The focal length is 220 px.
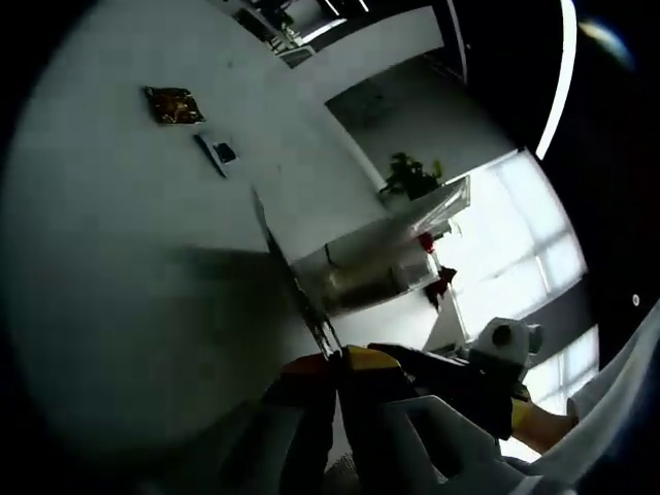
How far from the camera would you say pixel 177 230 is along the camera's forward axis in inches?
4.73

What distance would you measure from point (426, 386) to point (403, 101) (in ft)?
11.52

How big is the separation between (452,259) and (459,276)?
0.22 metres

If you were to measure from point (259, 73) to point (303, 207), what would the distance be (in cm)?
39.6

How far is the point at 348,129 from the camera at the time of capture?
9.782 ft

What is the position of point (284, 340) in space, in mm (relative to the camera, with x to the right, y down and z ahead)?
(-41, 76, 163)

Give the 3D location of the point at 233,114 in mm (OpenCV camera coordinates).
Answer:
(-134, -176, 229)

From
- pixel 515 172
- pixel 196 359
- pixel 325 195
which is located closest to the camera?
pixel 196 359

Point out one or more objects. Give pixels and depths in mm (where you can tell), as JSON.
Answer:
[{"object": "pouch", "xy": [294, 289], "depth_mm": 204}, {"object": "clear box", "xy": [382, 258]}]

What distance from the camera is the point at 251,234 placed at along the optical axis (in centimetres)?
18.3

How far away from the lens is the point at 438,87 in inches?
94.68

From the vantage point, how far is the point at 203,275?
12.7 cm

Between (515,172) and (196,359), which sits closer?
(196,359)

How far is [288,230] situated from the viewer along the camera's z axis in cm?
23.7

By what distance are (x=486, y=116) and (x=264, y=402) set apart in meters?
3.47

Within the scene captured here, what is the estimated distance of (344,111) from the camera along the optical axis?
3.01 meters

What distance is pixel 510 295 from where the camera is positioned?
5.808 ft

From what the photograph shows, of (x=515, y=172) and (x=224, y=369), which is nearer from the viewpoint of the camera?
(x=224, y=369)
